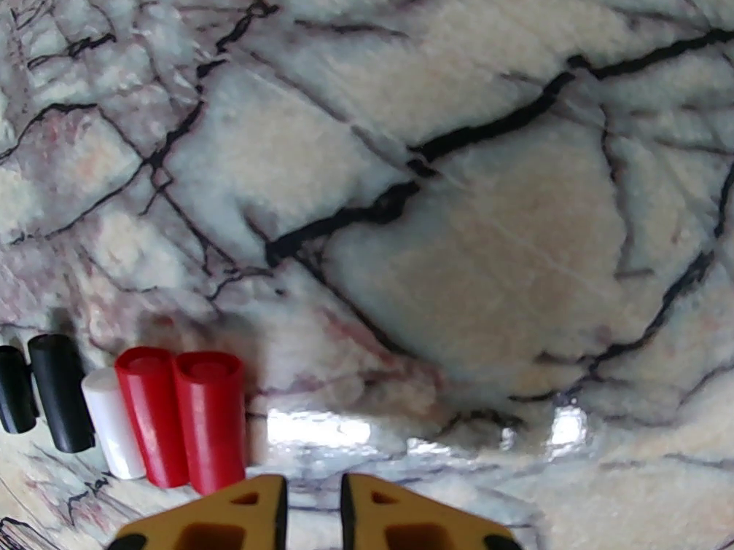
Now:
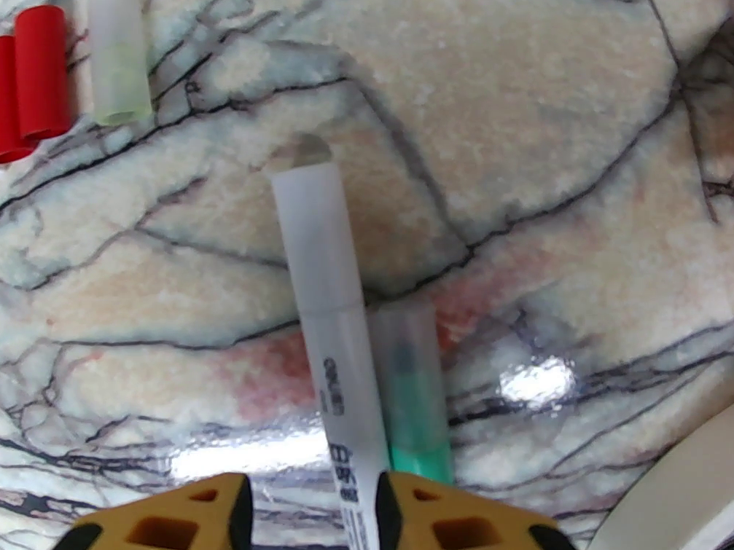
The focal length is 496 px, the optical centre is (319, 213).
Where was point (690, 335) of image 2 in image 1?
out of view
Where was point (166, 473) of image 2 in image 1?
out of view
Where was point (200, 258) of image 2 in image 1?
out of view
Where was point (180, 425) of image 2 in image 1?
out of view
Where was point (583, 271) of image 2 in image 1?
out of view
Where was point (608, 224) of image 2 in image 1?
out of view
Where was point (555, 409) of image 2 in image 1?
out of view
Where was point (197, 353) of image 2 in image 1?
out of view
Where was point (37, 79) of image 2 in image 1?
[216, 454]
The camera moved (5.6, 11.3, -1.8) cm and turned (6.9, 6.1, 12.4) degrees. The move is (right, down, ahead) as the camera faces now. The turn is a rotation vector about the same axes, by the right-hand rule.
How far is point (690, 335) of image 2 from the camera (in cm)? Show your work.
Match in image 1: out of view, so can't triangulate
Estimated depth ~ 10.1 cm
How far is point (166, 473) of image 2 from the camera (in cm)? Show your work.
Match in image 1: out of view, so can't triangulate
Estimated depth ~ 13.2 cm
